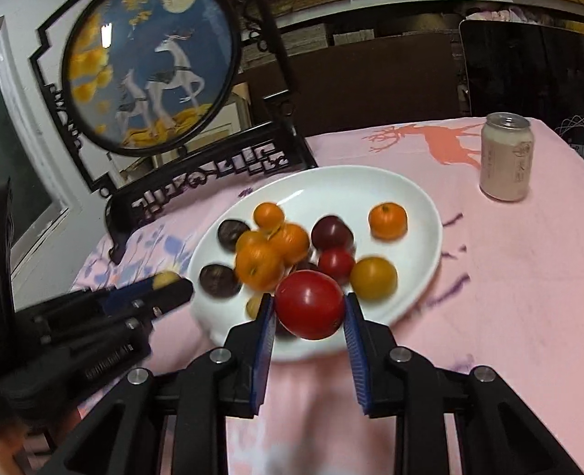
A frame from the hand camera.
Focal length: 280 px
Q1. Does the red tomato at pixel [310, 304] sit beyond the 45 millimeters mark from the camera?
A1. Yes

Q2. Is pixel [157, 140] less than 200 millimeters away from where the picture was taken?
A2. No

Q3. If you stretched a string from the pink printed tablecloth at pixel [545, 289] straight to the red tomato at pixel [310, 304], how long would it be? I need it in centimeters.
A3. About 21.2 centimeters

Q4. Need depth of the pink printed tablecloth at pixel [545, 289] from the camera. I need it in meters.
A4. About 0.162 meters

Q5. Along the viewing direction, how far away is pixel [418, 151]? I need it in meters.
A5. About 0.388 meters

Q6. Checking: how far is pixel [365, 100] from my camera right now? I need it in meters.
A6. About 0.959 meters

